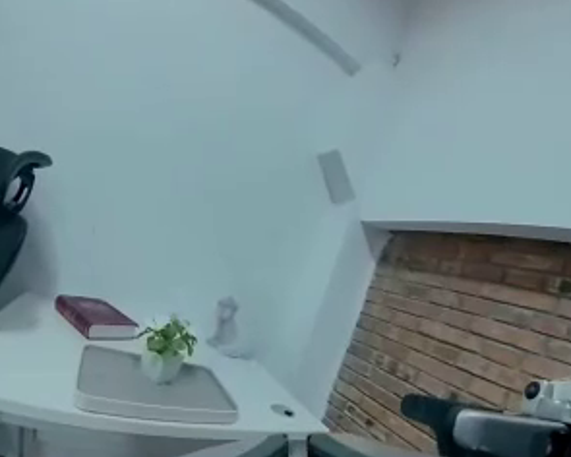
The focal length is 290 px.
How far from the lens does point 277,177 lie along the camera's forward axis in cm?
117.1

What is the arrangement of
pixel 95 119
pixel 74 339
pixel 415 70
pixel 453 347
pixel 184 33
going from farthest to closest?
pixel 415 70 → pixel 184 33 → pixel 95 119 → pixel 453 347 → pixel 74 339

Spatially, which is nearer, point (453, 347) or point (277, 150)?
point (453, 347)

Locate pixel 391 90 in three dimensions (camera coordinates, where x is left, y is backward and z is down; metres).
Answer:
(-0.502, -1.360, -0.685)

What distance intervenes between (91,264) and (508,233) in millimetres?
1282

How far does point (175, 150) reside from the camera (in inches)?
38.81

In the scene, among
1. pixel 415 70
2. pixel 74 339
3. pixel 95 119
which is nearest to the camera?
pixel 74 339

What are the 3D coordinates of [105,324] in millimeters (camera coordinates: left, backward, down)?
(463, -650, 227)

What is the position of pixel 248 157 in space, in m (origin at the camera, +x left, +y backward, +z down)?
(0.137, -1.114, -0.268)

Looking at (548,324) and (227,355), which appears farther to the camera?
(227,355)

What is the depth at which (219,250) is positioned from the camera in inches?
41.51

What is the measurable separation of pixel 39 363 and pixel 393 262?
116.8 cm

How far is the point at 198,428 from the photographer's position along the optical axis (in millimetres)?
449

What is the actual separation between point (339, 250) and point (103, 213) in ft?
2.80

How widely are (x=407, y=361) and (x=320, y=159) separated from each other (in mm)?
871

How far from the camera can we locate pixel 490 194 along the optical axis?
0.78 meters

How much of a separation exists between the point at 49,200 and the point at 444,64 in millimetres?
1584

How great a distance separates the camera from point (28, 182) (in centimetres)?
64.1

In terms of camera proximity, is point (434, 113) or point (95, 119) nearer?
point (95, 119)

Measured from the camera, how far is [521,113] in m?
0.78

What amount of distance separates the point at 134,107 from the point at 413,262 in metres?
1.13

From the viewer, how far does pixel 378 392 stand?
91.8 centimetres

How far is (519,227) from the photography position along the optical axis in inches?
26.88
